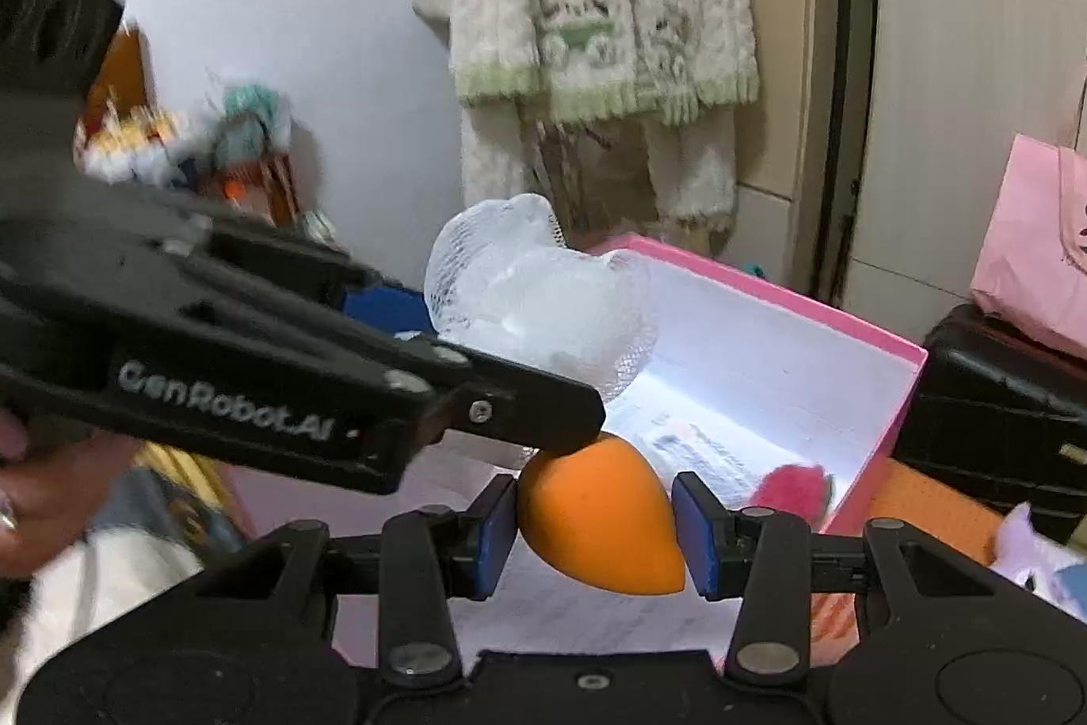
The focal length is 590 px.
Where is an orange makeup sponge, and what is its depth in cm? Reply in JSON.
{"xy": [595, 512], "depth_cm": 13.1}
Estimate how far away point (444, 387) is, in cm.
10.9
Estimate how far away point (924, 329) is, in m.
0.921
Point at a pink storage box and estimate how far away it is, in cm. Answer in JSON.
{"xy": [758, 375], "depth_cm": 35.8}
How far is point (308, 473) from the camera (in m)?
0.086
